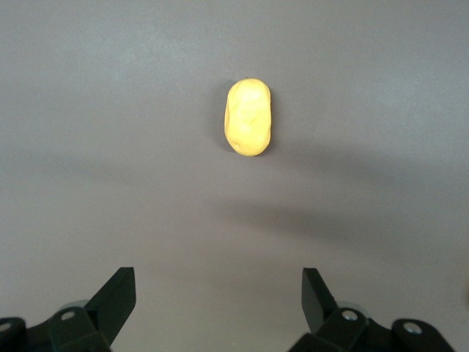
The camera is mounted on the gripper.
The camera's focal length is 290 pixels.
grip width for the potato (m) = 0.05
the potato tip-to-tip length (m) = 0.09
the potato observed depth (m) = 0.31
